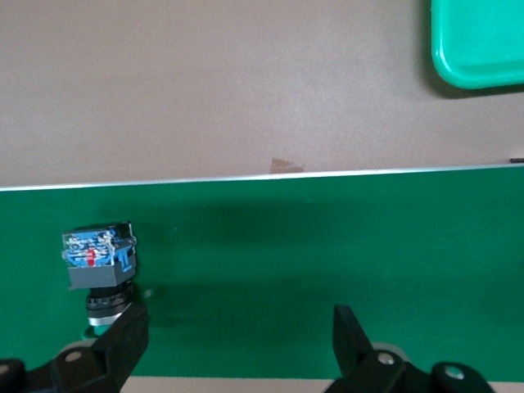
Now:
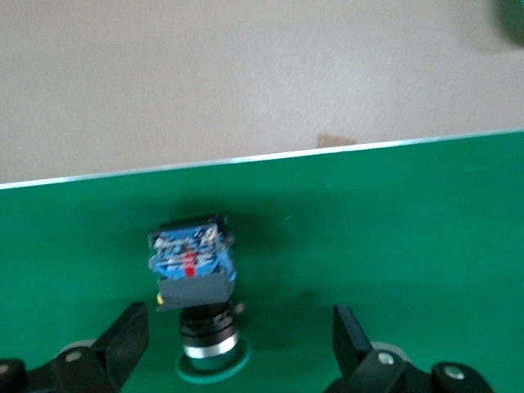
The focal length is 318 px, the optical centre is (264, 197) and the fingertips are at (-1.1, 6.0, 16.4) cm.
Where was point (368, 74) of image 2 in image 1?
[314, 112]
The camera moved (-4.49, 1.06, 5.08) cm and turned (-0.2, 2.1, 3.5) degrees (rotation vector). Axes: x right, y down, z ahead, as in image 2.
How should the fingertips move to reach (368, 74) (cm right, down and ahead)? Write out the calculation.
In image 1: (314, 112)
Lens distortion: small
With the camera's turn undone = (314, 112) rotated by (0.2, -2.1, -3.5) degrees = (297, 109)
Disparity in x = 297 - 368 = -71 px
Pixels from centre = 297 - 264 = 33 px
Depth = (focal length · move right - pixels from centre · move ahead) / disparity = (318 · (-4.49) - 33 · 5.08) / (-71) = (-1427.82 - 167.64) / (-71) = -1595.46 / (-71) = 22.5 cm
Right of the camera = (x - centre x) · depth / focal length = (368 - 264) · 22.5 / 318 = 7.4 cm
Down from the camera = (y - centre y) · depth / focal length = (74 - 197) · 22.5 / 318 = -8.7 cm
From the fingertips = (right, down, depth) - fingertips = (7.4, -8.7, 22.5) - (-1.1, 6.0, 16.4) = (8.5, -14.7, 6.1) cm
Between the fingers? no
